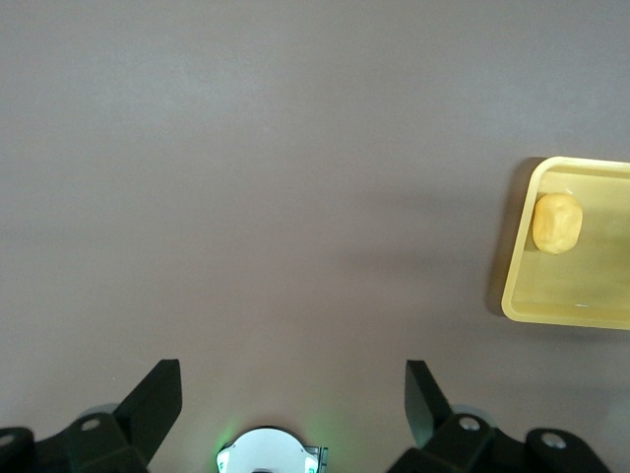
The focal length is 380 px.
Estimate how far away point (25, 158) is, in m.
0.572
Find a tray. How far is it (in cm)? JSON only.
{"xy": [513, 296], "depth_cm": 61.9}
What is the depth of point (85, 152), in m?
0.568
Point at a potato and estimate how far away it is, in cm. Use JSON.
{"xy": [558, 223], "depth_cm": 54.8}
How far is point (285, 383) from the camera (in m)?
0.668
